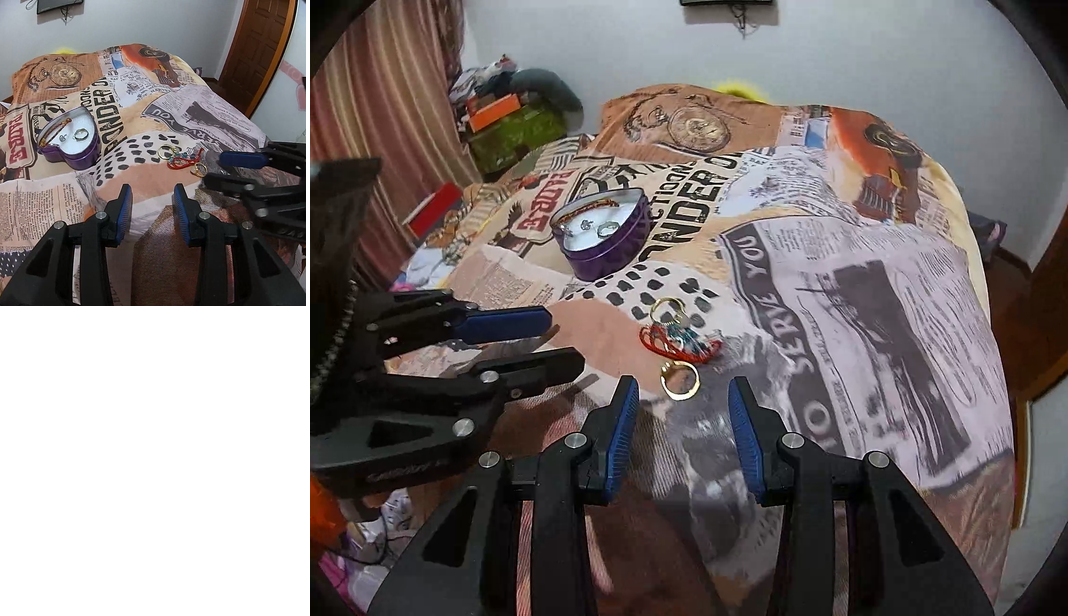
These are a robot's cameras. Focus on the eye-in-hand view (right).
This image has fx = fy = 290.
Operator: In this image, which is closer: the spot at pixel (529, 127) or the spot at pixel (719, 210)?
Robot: the spot at pixel (719, 210)
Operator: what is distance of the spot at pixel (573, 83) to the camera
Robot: 47.4 inches
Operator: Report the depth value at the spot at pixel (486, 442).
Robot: 3.1 inches
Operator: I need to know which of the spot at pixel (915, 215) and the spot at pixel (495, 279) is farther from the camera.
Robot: the spot at pixel (915, 215)
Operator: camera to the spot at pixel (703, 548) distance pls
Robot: 3.1 inches
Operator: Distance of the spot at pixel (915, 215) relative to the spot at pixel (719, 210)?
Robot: 14.0 inches
